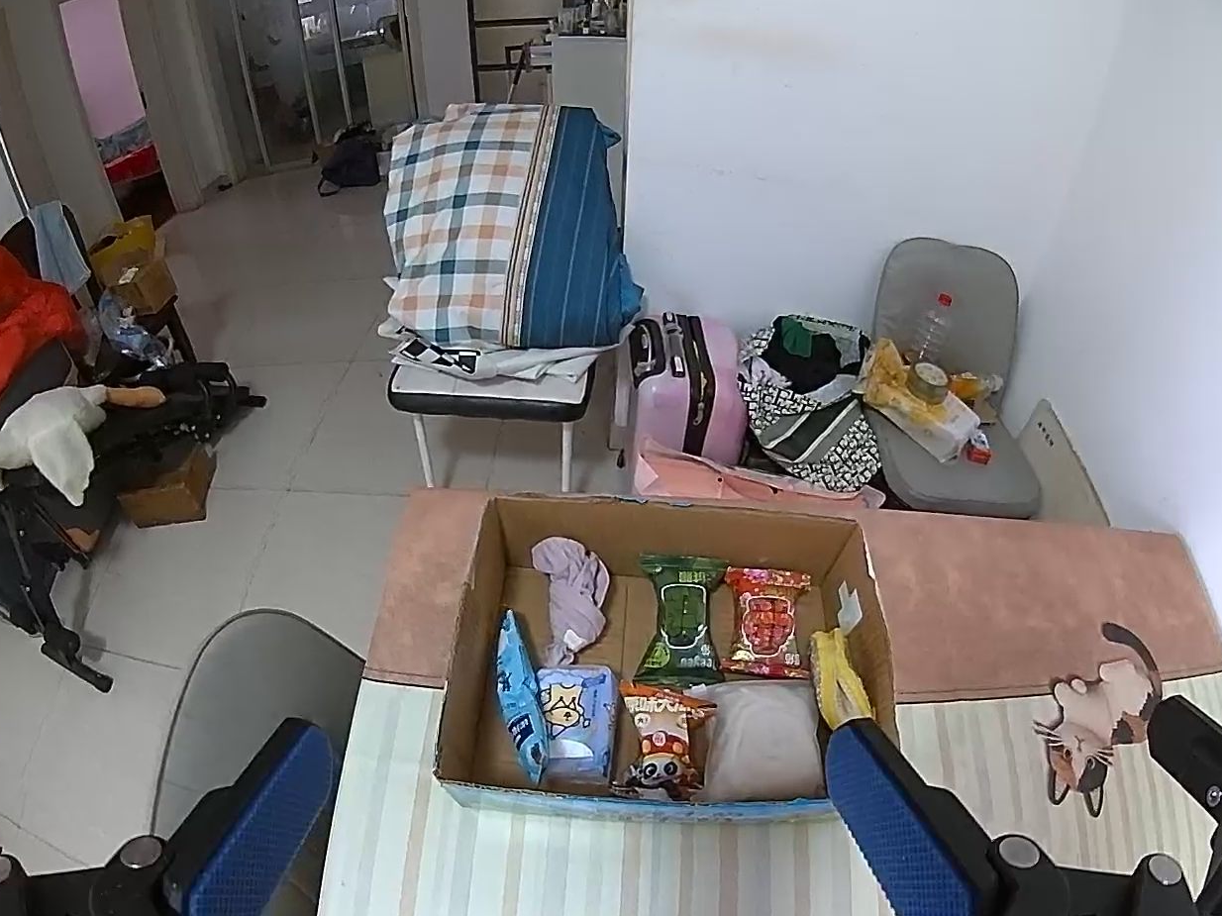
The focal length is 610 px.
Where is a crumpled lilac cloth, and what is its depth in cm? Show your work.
Location: (572, 595)
Opposite edges: (566, 538), (581, 652)
Size in the image = √((581 − 566)² + (652 − 538)²) = 115 px
True size ≈ 10.2 cm
Distance = focal length × true size ÷ size in the image = 610 × 10.2 ÷ 115 = 54.1 cm
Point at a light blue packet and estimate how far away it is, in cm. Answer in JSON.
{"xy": [518, 709], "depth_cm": 46.7}
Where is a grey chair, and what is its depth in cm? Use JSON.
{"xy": [246, 714], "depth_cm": 44.1}
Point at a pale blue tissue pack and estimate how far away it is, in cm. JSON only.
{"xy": [572, 726], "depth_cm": 47.7}
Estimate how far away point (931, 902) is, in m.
0.068
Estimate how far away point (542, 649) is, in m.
0.552
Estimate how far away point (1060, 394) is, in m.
0.990
